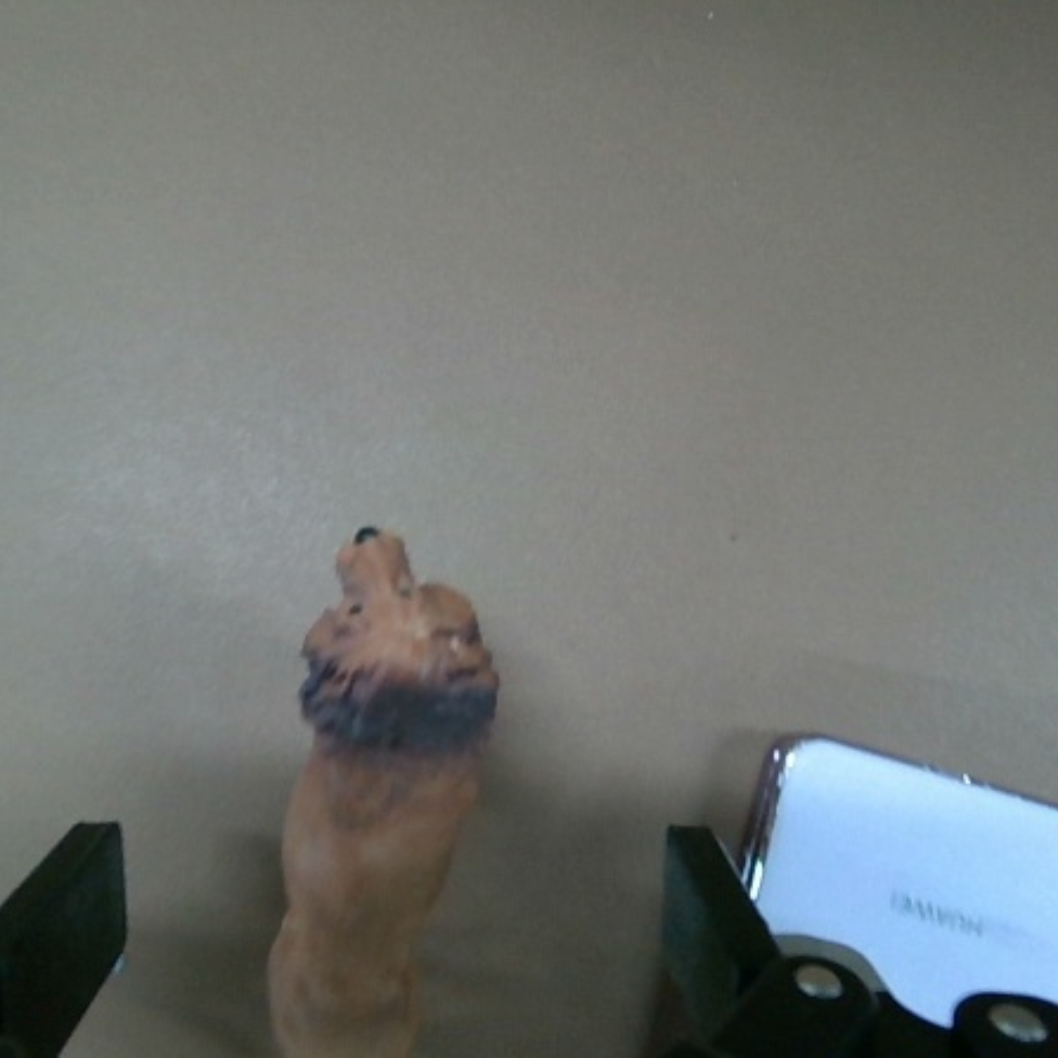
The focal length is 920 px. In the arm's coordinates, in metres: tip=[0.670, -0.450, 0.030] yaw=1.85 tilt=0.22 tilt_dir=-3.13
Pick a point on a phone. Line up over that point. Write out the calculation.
Phone: pixel (955, 881)
Where the gripper would land: (397, 846)
Gap right in the image: about 0.119 m
Gap up in the image: about -0.019 m
Image right, in the arm's axes = (cos(yaw), sin(yaw)) = (cos(1.85), sin(1.85)) = (-0.276, 0.961)
Image up, in the arm's axes = (-sin(yaw), cos(yaw)) = (-0.961, -0.276)
Move = gap right * image right + gap up * image up = 0.119 * (-0.276, 0.961) + (-0.019) * (-0.961, -0.276) = (-0.015, 0.120) m
Target = tip + move = (0.670, -0.450) + (-0.015, 0.120) = (0.655, -0.330) m
Length of the move = sqrt((-0.015)^2 + 0.120^2) = 0.121 m
Lined up already (within 0.02 m)? 0.121 >= 0.02, so no
